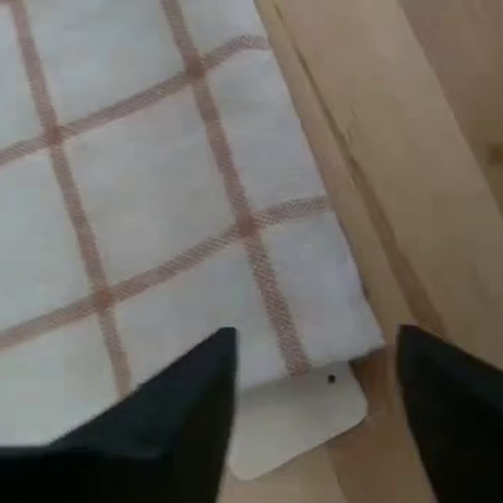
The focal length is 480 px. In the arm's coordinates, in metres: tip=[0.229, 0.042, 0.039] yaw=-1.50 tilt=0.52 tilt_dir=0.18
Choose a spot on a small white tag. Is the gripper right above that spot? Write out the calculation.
Small white tag: pixel (299, 429)
Where the gripper would land: (318, 347)
Offset right in the picture ≈ -0.006 m
Offset up in the picture ≈ -0.027 m
Picture right, in the arm's axes = (cos(yaw), sin(yaw)) = (cos(-1.50), sin(-1.50)) = (0.071, -0.997)
Picture up, in the arm's axes = (-sin(yaw), cos(yaw)) = (0.997, 0.071)
Move = offset right × picture right + offset up × picture up = -0.006 × (0.071, -0.997) + (-0.027) × (0.997, 0.071) = (-0.027, 0.004) m
Goal = tip + move = (0.229, 0.042) + (-0.027, 0.004) = (0.202, 0.046) m
Distance to move = √((-0.027)² + 0.004²) = 0.027 m
Lined up (within 0.02 m)? 0.027 ≥ 0.02, so no
